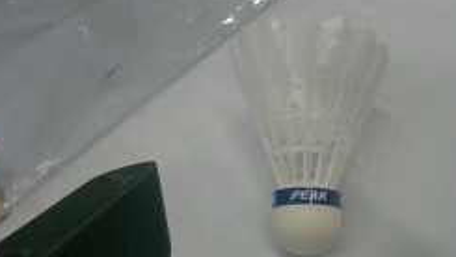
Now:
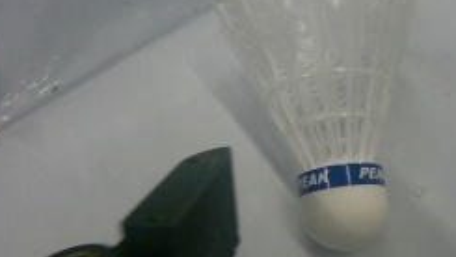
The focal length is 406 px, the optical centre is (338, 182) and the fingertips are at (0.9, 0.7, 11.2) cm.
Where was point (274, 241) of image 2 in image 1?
[249, 247]
